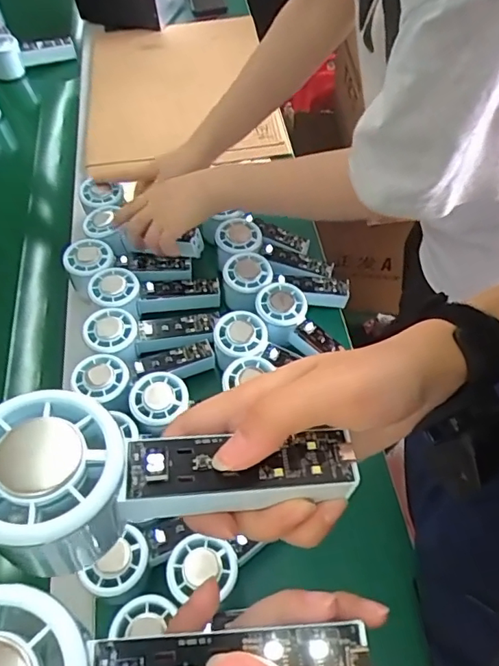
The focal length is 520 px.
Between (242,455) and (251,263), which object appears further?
(251,263)

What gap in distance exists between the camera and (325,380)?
0.703 ft

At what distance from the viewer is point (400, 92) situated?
1.234 feet

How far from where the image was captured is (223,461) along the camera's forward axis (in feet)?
0.683

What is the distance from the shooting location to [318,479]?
0.218 m

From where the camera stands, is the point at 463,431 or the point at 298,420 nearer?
the point at 298,420

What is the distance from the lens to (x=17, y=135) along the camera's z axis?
929 mm

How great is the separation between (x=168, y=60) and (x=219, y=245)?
48.4cm

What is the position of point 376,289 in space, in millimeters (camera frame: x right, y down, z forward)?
(335, -114, 1367)

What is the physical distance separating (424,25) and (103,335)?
412 mm

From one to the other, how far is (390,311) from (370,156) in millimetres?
1033

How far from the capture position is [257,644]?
18.7 centimetres

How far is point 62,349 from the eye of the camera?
0.652m

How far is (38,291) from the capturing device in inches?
26.41

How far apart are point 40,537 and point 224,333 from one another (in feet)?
1.284

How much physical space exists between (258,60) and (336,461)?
1.859 ft

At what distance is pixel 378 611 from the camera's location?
8.10 inches

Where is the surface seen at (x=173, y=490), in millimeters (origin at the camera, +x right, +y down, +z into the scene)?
(-30, 62, 211)

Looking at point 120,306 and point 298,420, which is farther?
point 120,306

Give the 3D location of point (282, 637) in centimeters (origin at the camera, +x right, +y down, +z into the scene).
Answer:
(1.2, 10.8, 18.9)

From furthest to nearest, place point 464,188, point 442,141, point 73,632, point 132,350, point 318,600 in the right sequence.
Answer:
point 132,350
point 464,188
point 442,141
point 318,600
point 73,632

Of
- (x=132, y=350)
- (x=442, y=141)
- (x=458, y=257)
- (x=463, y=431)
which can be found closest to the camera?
(x=463, y=431)

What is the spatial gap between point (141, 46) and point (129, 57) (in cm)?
3.5
